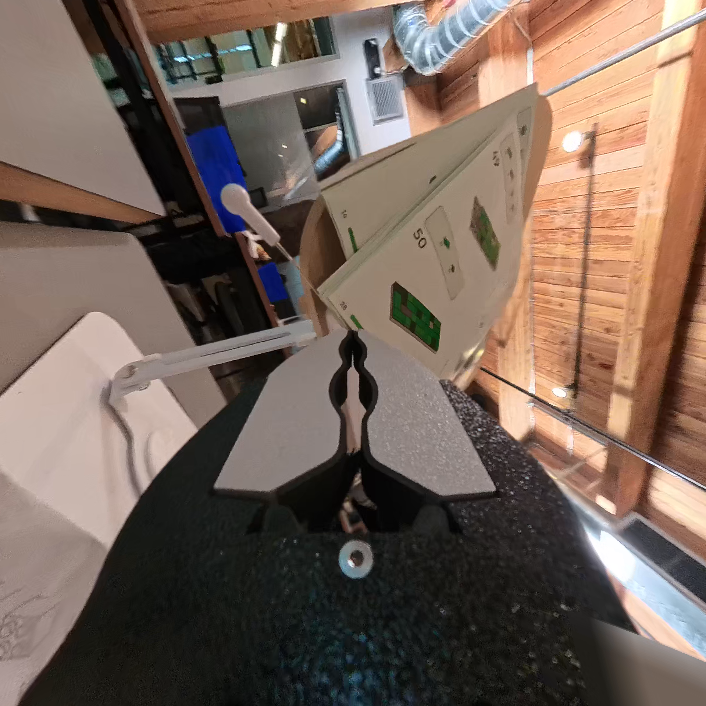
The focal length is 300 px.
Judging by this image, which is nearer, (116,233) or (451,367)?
(451,367)

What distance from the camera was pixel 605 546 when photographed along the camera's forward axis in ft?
7.92

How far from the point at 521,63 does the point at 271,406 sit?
3.55 m

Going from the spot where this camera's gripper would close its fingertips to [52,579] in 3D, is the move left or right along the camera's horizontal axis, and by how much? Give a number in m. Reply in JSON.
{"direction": "left", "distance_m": 0.108}

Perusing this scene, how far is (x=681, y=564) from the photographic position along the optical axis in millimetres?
2050

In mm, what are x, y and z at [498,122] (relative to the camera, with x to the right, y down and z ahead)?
(86, -137, 176)

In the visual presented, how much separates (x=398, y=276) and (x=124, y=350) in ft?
0.74

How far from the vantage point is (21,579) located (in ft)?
0.33

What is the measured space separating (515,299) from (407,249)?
3.52 metres

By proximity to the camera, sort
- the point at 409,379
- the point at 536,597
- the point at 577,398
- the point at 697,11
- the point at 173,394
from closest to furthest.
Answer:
the point at 536,597 < the point at 409,379 < the point at 173,394 < the point at 697,11 < the point at 577,398

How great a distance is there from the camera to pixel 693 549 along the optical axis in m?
2.62

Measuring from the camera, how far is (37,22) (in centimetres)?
21.5

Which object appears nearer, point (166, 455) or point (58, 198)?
point (58, 198)

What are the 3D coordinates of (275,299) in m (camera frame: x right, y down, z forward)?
(-0.445, -0.308, 1.696)

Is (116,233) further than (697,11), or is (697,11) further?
(697,11)

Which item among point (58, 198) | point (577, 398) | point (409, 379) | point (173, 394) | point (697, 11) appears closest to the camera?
point (409, 379)

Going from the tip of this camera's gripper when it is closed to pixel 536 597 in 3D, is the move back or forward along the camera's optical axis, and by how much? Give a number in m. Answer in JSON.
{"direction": "back", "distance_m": 0.099}

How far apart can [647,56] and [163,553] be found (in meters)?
3.12

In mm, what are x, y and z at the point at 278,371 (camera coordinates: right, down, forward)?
(-25, 6, 99)

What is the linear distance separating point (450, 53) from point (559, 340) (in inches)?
106.42

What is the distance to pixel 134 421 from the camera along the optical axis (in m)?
0.21

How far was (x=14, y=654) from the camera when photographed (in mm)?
98

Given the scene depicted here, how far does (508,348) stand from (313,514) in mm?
3789

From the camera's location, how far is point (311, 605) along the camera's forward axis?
4.4 centimetres

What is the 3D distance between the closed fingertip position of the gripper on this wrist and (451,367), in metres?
0.11

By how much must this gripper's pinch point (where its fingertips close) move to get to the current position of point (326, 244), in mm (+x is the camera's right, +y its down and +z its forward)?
(-14, -44, 2)

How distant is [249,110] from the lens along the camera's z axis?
300.6 centimetres
